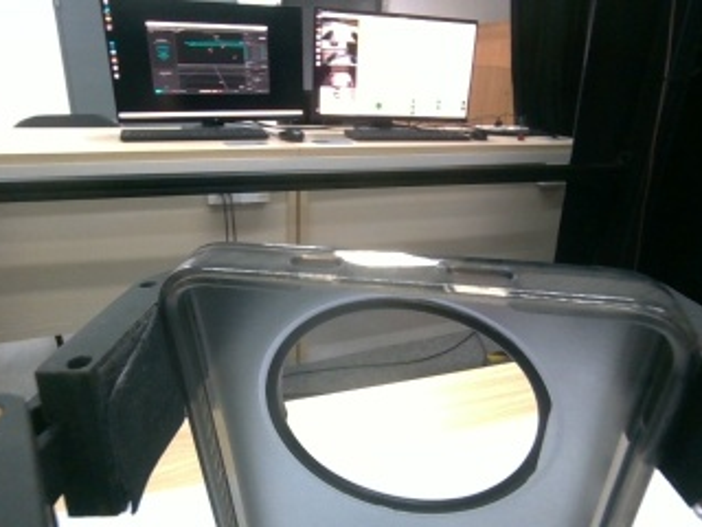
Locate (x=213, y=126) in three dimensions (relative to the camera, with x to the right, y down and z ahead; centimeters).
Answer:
(-46.3, -46.2, 159.5)

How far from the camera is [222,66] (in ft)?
5.028

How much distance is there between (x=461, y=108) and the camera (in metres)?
1.895

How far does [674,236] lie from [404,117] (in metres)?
0.982

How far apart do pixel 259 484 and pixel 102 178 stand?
91.8cm

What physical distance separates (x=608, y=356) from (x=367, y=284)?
1.55 inches

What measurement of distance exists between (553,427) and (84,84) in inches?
168.10

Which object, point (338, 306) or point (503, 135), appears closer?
point (338, 306)

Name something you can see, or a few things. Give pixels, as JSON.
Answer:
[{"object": "phone case", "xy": [428, 363]}]

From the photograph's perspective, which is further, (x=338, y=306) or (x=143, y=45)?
(x=143, y=45)

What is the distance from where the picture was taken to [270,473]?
0.094m

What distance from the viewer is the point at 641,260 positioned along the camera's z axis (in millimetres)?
1450

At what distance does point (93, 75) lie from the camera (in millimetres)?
3554

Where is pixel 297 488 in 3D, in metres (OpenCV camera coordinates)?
(-0.011, 0.045, 0.095)

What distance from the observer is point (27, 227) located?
46.31 inches

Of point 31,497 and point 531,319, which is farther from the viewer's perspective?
point 531,319

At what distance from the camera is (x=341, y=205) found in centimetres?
150.9

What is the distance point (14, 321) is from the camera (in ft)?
4.073
